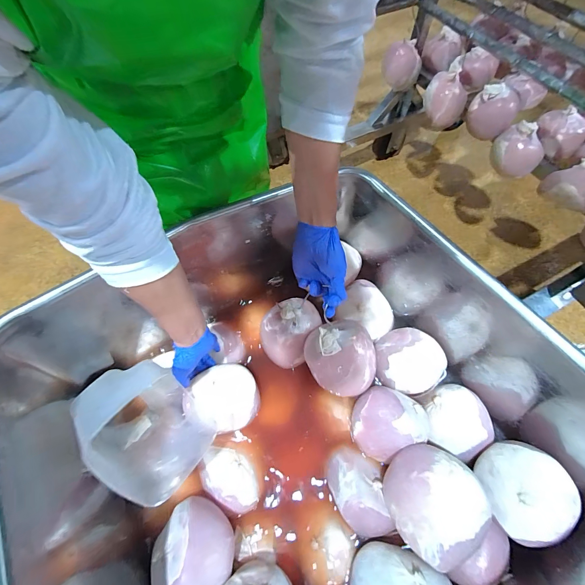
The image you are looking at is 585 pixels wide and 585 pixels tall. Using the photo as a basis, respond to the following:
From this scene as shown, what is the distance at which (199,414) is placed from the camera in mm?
541

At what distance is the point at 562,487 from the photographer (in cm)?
44.8

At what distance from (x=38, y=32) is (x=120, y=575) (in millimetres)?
639

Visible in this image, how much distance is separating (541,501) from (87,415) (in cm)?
65.9

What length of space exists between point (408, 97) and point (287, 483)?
4.612 ft

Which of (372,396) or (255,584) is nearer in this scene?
(255,584)

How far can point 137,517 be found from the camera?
52.3 cm

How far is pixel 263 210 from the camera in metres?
0.715

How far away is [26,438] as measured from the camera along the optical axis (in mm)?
386

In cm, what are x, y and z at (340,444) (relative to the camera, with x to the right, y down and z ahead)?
(9.0, 28.6, 56.8)

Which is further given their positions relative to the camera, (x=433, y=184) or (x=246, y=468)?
(x=433, y=184)

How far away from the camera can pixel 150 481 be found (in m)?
0.457

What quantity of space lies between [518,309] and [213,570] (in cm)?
56.2

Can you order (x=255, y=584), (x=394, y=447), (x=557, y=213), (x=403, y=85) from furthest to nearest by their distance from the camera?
1. (x=557, y=213)
2. (x=403, y=85)
3. (x=394, y=447)
4. (x=255, y=584)

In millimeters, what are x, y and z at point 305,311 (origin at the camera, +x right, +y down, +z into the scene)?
(25, 37, 593)

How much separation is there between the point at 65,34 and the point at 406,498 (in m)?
0.584

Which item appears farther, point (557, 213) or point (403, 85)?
point (557, 213)

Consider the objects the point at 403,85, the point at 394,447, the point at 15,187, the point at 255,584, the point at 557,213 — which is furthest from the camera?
the point at 557,213

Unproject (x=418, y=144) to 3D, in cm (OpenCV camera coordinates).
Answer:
(64.4, -75.4, 154.7)

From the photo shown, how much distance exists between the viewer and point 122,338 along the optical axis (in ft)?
2.162

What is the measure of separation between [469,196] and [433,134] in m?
0.452

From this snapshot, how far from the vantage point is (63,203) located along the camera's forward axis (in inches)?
9.14

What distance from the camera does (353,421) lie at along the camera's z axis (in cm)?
56.3
